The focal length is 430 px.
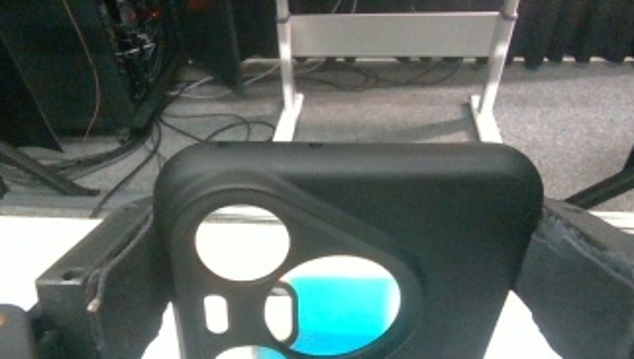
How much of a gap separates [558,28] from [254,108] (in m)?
1.403

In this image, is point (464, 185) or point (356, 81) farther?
point (356, 81)

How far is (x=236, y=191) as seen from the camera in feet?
0.254

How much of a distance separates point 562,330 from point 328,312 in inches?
1.75

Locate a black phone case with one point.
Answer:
[346,293]

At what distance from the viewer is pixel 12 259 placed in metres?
0.396

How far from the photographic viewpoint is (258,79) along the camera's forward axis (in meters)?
2.015

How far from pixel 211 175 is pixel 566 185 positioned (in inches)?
62.26

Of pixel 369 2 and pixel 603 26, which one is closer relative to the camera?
pixel 369 2

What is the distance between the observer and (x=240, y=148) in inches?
3.19

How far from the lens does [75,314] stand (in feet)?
0.208

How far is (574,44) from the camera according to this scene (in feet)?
6.613

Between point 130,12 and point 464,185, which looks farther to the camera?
point 130,12

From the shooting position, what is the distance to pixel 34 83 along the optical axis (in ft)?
4.298

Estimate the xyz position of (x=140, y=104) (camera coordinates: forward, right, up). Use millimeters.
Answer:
(1662, -697, 294)

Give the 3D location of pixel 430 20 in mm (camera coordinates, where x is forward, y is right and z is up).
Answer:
(1488, 386, 542)

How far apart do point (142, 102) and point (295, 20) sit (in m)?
0.684

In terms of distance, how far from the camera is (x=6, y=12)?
1155 millimetres
